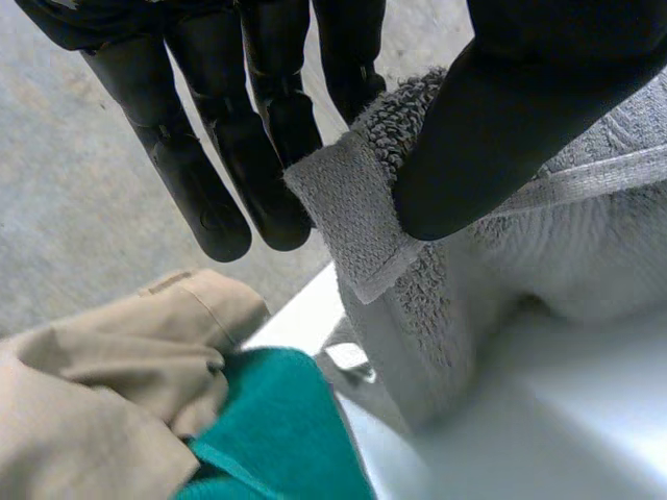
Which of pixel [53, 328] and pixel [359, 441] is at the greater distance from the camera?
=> Pixel [359, 441].
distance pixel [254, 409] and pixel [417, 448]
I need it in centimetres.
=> Roughly 9.4 cm.
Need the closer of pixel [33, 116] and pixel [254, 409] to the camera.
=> Pixel [254, 409].
